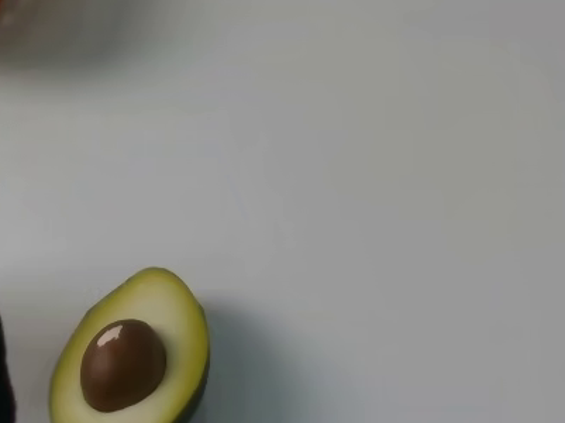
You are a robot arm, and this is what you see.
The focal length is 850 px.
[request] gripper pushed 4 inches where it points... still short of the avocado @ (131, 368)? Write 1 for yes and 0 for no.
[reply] 1
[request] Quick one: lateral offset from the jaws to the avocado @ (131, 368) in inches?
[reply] It's 2.9 inches to the left.
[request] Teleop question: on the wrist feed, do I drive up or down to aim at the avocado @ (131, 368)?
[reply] Down, in the image.
